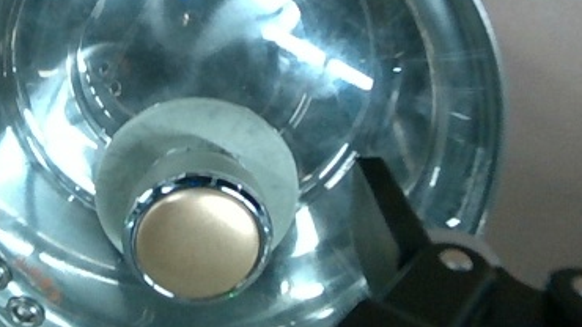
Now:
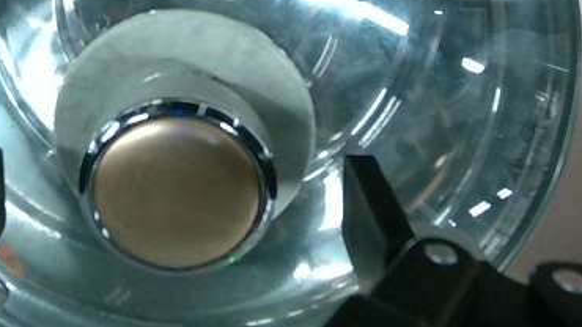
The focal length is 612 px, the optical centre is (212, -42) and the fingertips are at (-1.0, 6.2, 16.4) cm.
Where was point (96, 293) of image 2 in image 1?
[125, 318]
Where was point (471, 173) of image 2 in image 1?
[424, 206]
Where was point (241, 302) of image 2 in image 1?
[237, 320]
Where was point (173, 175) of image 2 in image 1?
[195, 231]
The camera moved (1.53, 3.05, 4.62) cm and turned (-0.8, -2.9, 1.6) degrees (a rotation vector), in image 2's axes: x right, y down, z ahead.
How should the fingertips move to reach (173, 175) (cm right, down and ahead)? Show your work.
In image 1: (195, 231)
Lens distortion: small
With the camera's turn undone = (195, 231) rotated by (0.8, 2.9, -1.6) degrees = (233, 221)
Parallax in x = 233 - 173 = 60 px
Pixels from centre = 233 - 212 = 21 px
Depth = (focal length · move right - pixels from centre · move ahead) / parallax = (612 · 1.53 - 21 · 4.62) / 60 = (936.36 - 97.02) / 60 = 839.34 / 60 = 14.0 cm
Right of the camera = (x - centre x) · depth / focal length = (173 - 212) · 14.0 / 612 = -0.9 cm
Down from the camera = (y - centre y) · depth / focal length = (175 - (-42)) · 14.0 / 612 = 5.0 cm
Offset = (right, down, depth) - fingertips = (-0.9, 5.0, 14.0) - (-1.0, 6.2, 16.4) = (0.1, -1.2, -2.4) cm
Would the fingertips close on that exact spot? maybe
